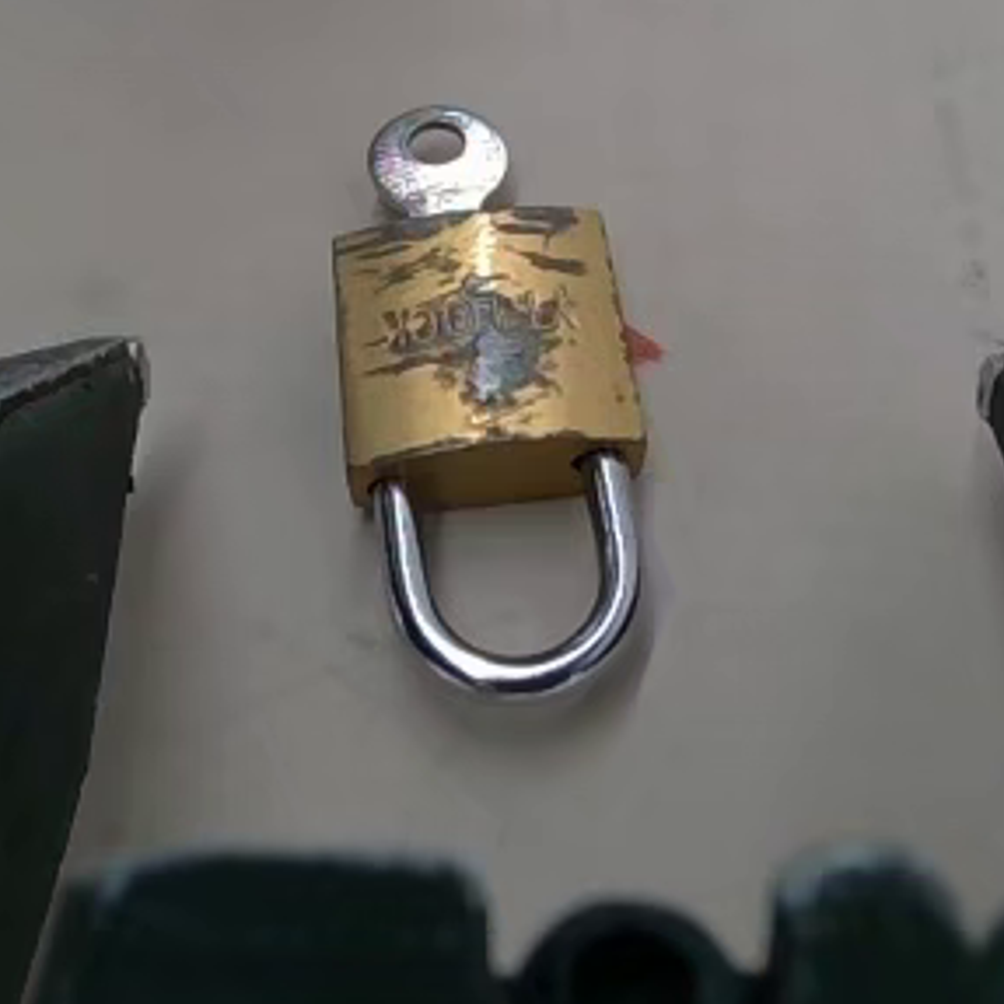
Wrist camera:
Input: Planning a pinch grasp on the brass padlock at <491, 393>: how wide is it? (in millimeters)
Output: 23 millimeters.
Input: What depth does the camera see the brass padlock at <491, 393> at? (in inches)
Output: 4.2 inches.
